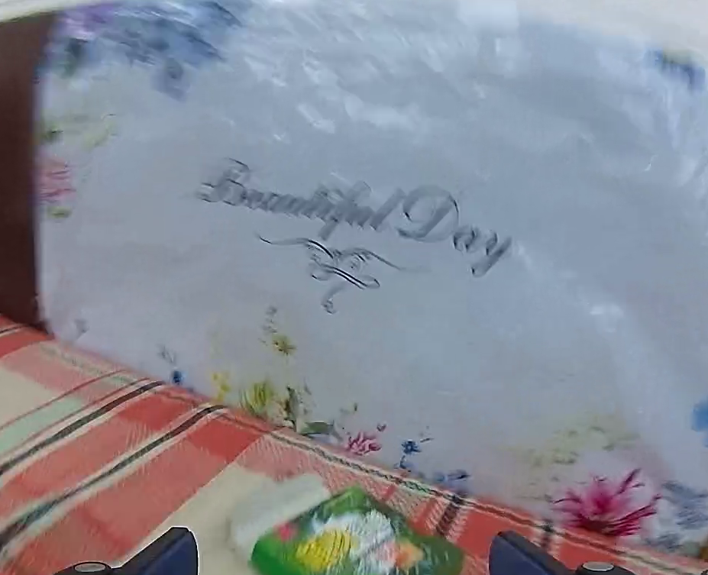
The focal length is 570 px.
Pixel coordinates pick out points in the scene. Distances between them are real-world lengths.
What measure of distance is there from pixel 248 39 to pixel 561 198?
0.184 m

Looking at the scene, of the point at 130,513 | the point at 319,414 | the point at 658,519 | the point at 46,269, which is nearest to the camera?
the point at 130,513

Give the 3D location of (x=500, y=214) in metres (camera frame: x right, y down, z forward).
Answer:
(0.069, -0.036, 0.262)

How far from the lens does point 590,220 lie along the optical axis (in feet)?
0.809

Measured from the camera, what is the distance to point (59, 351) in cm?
36.7

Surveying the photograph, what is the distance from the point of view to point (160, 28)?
0.309m

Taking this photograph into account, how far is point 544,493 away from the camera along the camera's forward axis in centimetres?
27.7

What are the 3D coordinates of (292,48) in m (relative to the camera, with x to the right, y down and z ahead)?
(-0.032, -0.129, 0.283)

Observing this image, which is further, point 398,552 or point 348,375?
point 348,375

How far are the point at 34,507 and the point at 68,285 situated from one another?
209 millimetres

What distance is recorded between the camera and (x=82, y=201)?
35.3 centimetres

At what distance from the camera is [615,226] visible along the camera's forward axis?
0.243 metres

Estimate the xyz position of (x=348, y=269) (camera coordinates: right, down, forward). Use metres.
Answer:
(-0.003, -0.010, 0.294)

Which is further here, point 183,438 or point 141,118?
point 141,118

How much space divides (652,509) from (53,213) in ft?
1.405

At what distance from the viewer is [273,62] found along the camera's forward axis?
0.287m

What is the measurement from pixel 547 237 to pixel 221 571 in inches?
8.10

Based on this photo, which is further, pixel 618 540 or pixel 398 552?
pixel 618 540

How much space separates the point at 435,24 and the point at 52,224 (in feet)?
0.951

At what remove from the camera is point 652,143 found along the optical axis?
0.230m

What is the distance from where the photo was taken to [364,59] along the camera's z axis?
0.888ft

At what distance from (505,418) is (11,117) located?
0.410 metres

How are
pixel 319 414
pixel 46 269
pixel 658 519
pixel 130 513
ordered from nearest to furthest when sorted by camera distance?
pixel 130 513, pixel 658 519, pixel 319 414, pixel 46 269
